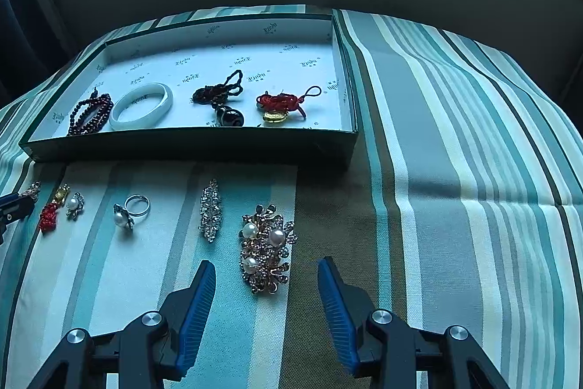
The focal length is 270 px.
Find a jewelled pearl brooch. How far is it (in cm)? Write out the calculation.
Location: (264, 237)
Edges: (267, 207), (269, 293)
Apparent size = sqrt((269 - 267)^2 + (293 - 207)^2) = 86 px
Actual size: about 5.0 cm
Distance = focal length * actual size / apparent size = 270 * 5.0 / 86 = 15.7 cm
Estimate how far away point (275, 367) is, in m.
0.119
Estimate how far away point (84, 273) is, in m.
0.154
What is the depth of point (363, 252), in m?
0.147
